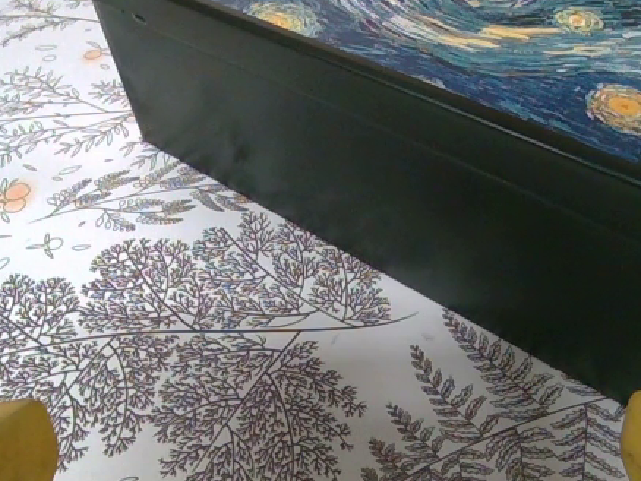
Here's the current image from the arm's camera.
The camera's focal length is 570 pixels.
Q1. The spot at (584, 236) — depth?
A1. The spot at (584, 236) has a depth from the camera of 13.5 centimeters.

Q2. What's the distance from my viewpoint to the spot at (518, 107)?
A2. The camera is separated from the spot at (518, 107) by 13.0 centimeters.

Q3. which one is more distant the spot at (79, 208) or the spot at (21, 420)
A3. Checking the spot at (79, 208) against the spot at (21, 420), the farther from the camera turns out to be the spot at (79, 208).

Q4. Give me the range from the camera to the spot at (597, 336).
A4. Relative to the camera, the spot at (597, 336) sits at a depth of 15.8 centimeters.

